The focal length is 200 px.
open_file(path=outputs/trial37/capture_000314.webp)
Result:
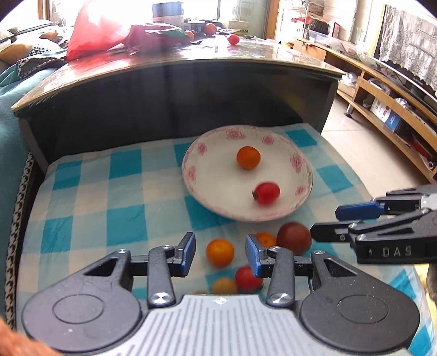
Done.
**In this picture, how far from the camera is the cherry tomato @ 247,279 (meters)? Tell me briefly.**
It's about 0.188 metres away.

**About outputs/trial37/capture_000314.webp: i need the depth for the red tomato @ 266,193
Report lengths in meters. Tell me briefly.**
Roughly 0.248 metres from the viewpoint.

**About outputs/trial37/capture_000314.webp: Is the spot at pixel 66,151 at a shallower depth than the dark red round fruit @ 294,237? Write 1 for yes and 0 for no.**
0

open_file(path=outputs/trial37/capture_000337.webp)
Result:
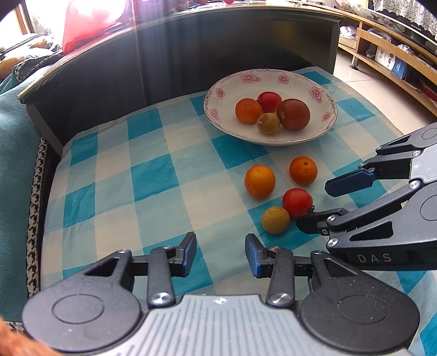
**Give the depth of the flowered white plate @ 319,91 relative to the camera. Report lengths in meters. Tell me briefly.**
I'd estimate 0.251 metres.

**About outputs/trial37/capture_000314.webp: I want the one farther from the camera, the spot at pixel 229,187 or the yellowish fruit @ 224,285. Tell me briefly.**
My answer is the spot at pixel 229,187.

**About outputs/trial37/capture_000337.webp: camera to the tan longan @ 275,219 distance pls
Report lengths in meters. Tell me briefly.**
I'd estimate 0.172 metres.

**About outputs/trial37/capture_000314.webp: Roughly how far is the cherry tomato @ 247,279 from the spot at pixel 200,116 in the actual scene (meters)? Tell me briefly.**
~0.265 metres

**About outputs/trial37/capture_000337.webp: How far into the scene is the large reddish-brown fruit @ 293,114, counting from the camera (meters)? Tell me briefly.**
Maybe 0.218 metres.

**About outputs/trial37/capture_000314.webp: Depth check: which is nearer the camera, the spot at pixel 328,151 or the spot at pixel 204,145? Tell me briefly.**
The spot at pixel 204,145 is nearer.

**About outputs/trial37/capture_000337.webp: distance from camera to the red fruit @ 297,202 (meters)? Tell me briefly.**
0.175 metres from the camera.

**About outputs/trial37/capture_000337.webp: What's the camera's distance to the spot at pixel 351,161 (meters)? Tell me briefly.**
The depth is 0.215 metres.

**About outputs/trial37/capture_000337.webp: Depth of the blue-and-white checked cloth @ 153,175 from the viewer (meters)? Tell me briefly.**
It's 0.235 metres away.

